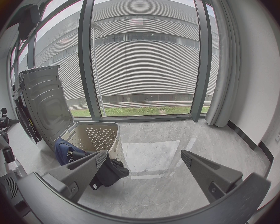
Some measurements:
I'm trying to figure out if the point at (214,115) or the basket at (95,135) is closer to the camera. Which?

The basket at (95,135)

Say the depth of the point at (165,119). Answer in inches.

44.3 in

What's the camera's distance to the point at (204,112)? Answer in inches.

45.1 in

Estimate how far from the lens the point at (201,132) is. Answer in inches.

33.5 in

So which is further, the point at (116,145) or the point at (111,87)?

The point at (111,87)

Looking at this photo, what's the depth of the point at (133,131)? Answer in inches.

37.5 in

